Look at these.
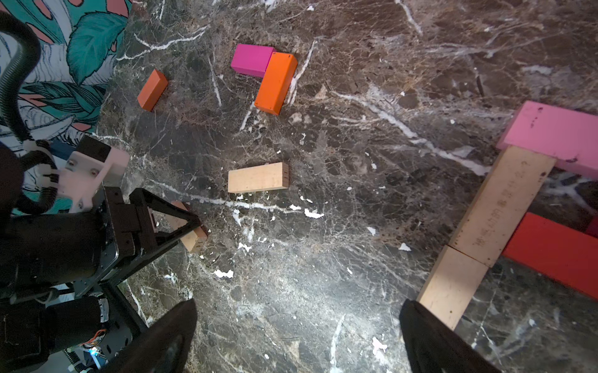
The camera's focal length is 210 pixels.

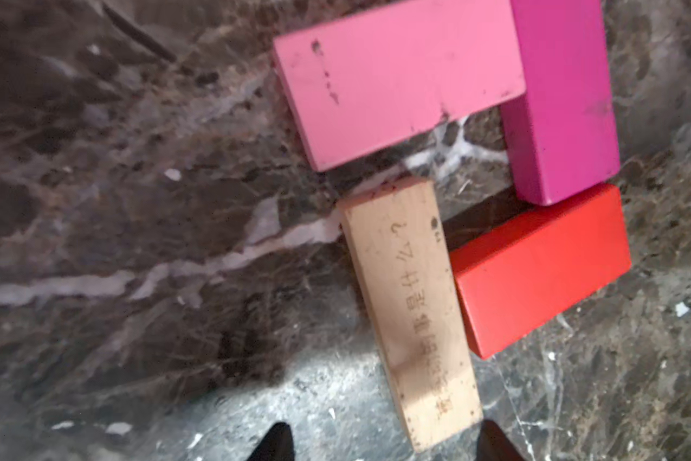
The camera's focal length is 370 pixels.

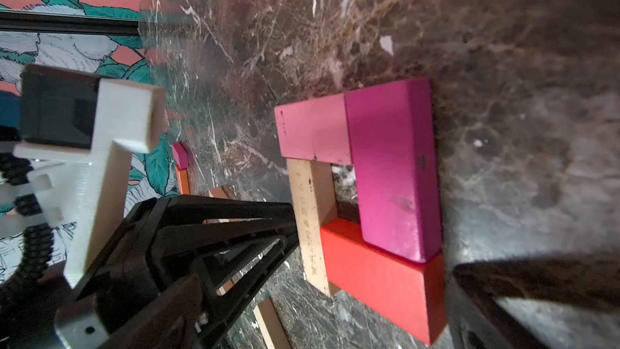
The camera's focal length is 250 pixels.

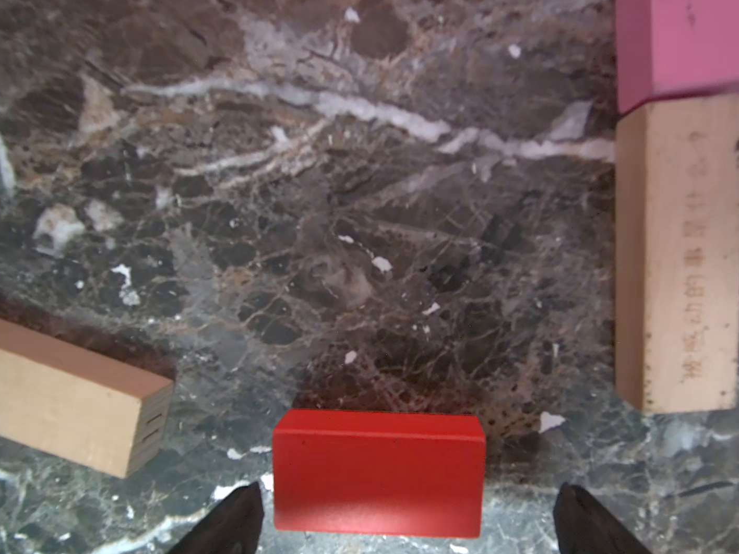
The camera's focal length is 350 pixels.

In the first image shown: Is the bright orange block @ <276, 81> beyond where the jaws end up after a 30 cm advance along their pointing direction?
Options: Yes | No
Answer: No
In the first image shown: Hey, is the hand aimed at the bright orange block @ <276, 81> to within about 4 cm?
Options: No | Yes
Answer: No
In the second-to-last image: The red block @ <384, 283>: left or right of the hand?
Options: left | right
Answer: right
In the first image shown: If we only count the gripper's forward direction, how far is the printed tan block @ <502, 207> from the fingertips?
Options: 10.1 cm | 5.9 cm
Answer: 5.9 cm
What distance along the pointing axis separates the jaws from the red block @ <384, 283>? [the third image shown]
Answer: 0.7 cm
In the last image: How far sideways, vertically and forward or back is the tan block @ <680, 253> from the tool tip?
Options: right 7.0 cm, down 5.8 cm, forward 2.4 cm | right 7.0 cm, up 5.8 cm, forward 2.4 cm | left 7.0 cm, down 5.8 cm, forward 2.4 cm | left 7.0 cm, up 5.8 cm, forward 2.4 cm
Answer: right 7.0 cm, up 5.8 cm, forward 2.4 cm
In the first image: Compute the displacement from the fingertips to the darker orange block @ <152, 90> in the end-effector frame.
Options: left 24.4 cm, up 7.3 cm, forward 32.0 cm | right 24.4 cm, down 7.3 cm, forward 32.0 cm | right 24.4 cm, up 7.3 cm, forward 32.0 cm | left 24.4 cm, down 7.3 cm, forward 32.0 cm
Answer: left 24.4 cm, up 7.3 cm, forward 32.0 cm
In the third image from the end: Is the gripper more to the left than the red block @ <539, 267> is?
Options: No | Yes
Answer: Yes
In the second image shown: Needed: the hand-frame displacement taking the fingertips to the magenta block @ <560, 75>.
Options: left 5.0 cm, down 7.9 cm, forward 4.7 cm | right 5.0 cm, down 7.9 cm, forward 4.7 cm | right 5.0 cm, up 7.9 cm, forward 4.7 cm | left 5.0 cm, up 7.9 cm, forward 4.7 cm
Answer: right 5.0 cm, up 7.9 cm, forward 4.7 cm
